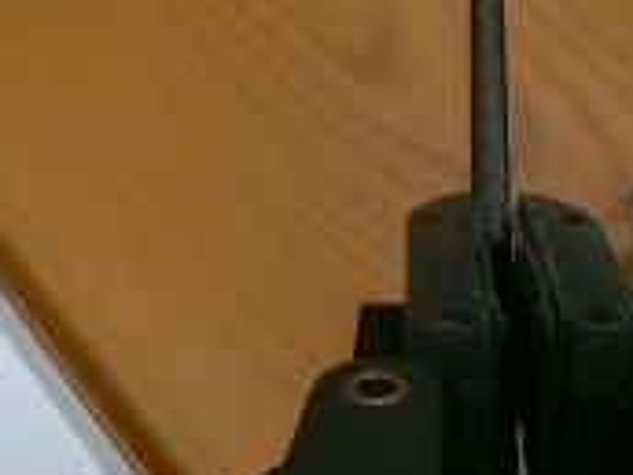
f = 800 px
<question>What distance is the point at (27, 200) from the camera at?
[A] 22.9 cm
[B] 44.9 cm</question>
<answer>A</answer>
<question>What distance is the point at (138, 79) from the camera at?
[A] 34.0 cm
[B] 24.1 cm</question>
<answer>B</answer>
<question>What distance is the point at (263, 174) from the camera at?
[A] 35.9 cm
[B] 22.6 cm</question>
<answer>B</answer>
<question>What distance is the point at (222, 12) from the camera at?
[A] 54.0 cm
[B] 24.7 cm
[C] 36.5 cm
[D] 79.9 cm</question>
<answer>B</answer>
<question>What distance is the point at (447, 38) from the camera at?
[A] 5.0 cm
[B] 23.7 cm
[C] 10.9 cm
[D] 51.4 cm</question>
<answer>B</answer>
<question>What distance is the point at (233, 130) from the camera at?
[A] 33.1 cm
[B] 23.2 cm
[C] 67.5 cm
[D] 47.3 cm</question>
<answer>B</answer>
